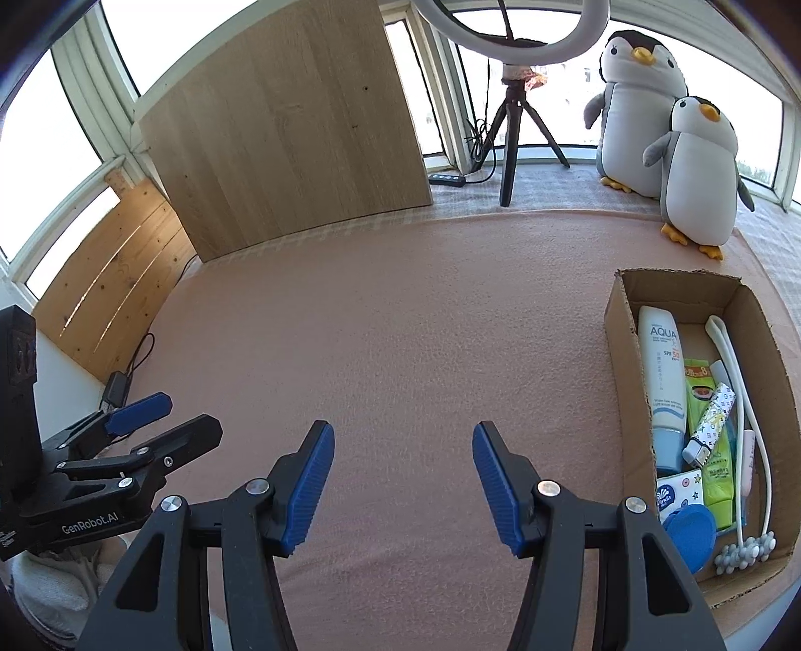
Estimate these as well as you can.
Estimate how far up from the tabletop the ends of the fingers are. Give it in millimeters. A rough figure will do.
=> 114 millimetres.
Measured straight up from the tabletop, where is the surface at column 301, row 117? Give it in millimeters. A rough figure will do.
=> 195 millimetres.
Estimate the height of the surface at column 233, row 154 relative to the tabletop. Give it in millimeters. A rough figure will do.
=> 189 millimetres.
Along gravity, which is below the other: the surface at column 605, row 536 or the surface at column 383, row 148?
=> The surface at column 383, row 148.
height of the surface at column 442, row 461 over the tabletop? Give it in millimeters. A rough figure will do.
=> 0 millimetres.
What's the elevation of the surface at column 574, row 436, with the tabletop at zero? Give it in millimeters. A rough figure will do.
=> 0 millimetres.
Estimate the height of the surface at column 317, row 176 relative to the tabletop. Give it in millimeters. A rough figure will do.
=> 89 millimetres.
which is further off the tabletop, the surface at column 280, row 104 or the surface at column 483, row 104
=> The surface at column 280, row 104.
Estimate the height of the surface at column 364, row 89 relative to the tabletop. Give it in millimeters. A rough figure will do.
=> 203 millimetres.
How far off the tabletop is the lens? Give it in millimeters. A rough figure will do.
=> 236 millimetres.
